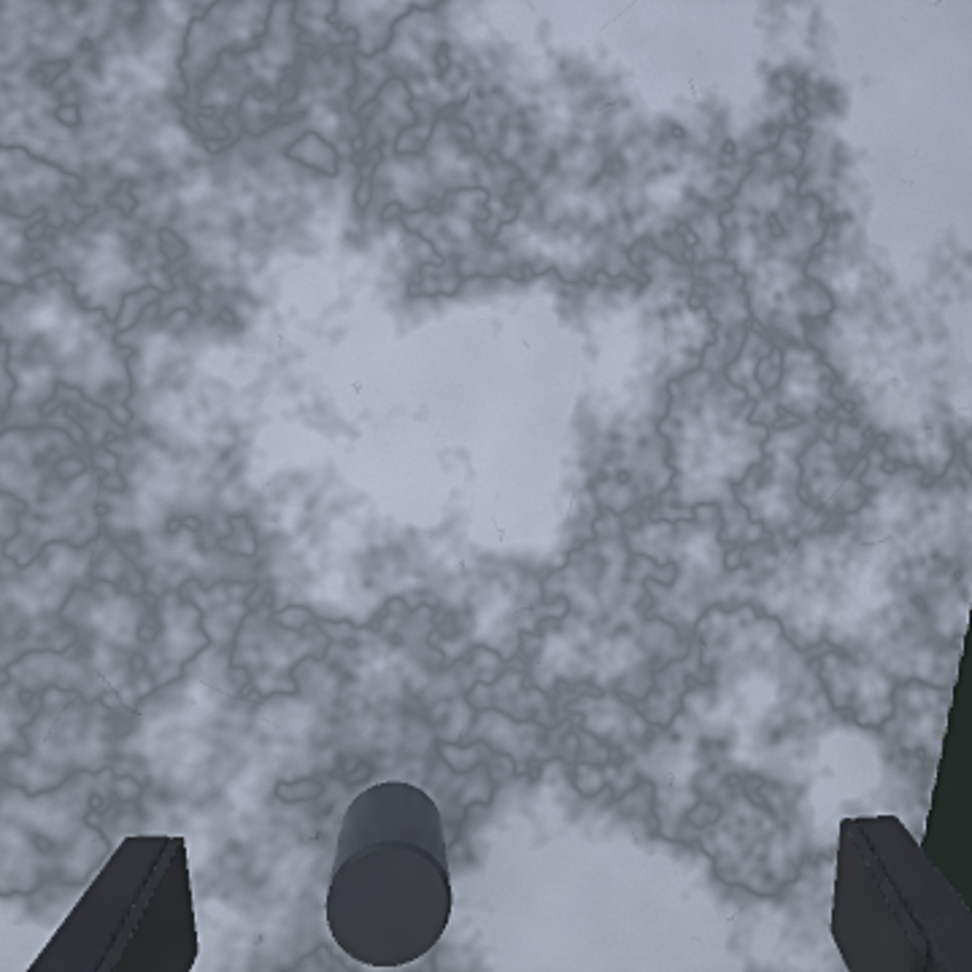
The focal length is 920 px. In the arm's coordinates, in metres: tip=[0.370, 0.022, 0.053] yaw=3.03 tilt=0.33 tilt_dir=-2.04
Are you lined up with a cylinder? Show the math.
Cylinder: pixel (390, 876)
Spot straight below the gripper: (458, 701)
Error right in the picture ~ -0.022 m
Error up in the picture ~ -0.033 m
Picture right, in the arm's axes = (cos(yaw), sin(yaw)) = (cos(3.03), sin(3.03)) = (-0.994, 0.111)
Picture up, in the arm's axes = (-sin(yaw), cos(yaw)) = (-0.111, -0.994)
Move = error right * picture right + error up * picture up = -0.022 * (-0.994, 0.111) + (-0.033) * (-0.111, -0.994) = (0.026, 0.030) m
Target = tip + move = (0.370, 0.022) + (0.026, 0.030) = (0.396, 0.052) m
Length of the move = sqrt(0.026**2 + 0.030**2) = 0.040 m
Lined up (within 0.02 m)? 0.040 >= 0.02, so no
